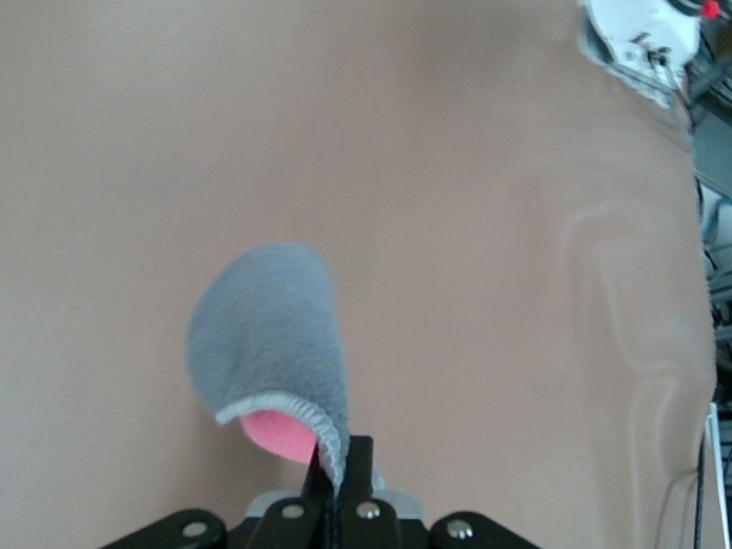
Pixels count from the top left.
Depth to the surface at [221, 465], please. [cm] 45 centimeters.
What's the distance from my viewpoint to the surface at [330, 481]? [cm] 13 centimeters.
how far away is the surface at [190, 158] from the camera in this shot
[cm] 52 centimeters.
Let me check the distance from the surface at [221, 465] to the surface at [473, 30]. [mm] 645 millimeters.
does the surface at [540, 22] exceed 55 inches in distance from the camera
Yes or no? No.
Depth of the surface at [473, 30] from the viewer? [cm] 76 centimeters.
